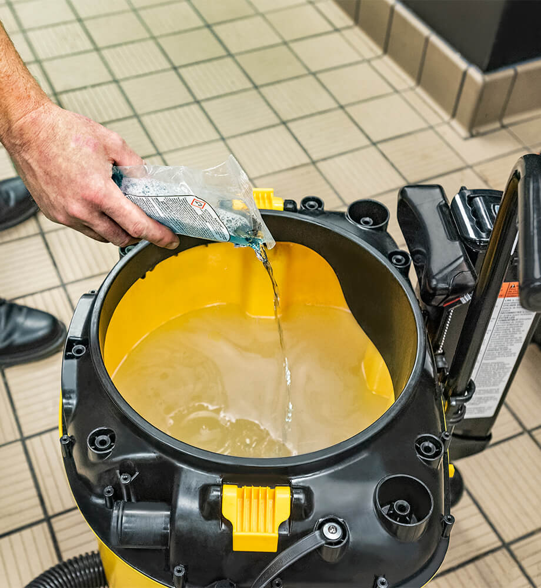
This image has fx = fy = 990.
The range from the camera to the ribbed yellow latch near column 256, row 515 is 37 in.
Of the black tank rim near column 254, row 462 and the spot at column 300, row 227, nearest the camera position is the black tank rim near column 254, row 462.
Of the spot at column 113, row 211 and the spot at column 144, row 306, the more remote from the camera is the spot at column 144, row 306.
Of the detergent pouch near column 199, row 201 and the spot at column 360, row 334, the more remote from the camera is the spot at column 360, row 334.
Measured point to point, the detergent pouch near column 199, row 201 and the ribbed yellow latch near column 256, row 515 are 13 in apart.
